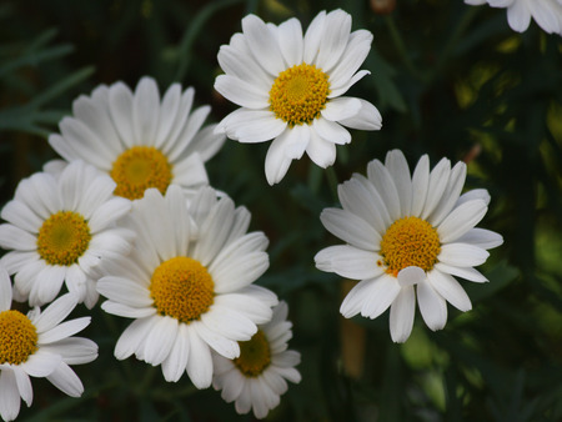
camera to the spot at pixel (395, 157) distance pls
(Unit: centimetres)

roughly 21.1 cm

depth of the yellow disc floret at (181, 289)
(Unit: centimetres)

roughly 21.6 cm

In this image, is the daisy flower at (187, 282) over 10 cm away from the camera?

yes

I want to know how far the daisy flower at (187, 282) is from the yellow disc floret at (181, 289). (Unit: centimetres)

roughly 0.2 cm

